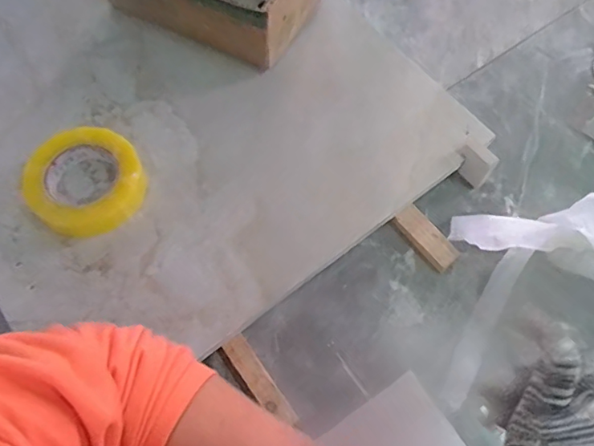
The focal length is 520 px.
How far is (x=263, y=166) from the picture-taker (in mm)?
613

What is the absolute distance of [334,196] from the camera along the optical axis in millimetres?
596

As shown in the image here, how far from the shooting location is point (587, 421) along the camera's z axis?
0.325m

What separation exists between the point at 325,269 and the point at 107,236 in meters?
0.245

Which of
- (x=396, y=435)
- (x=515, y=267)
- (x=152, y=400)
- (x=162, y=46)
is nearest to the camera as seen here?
(x=152, y=400)

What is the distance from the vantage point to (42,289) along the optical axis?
54.3cm

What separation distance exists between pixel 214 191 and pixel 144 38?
0.260 meters

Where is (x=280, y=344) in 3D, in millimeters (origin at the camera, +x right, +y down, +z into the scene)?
(-18, 131, 562)

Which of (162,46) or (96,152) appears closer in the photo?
(96,152)

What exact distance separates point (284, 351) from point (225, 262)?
115 mm

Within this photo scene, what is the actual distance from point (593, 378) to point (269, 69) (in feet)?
1.662

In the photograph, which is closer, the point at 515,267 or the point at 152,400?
the point at 152,400

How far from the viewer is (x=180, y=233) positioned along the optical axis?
1.879 feet

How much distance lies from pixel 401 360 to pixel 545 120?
384 millimetres

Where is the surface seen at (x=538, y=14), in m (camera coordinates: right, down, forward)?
(0.358, -0.311, 0.772)

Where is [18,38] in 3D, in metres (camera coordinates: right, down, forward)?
(-0.363, -0.242, 0.679)

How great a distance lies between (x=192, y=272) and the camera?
1.827 feet

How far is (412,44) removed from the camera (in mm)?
751

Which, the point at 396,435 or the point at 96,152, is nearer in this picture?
the point at 396,435

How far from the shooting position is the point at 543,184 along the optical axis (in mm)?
651

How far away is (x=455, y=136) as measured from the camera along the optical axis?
63.0 cm

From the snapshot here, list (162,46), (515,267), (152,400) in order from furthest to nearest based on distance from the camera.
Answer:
(162,46) → (515,267) → (152,400)

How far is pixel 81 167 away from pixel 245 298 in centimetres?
25.1
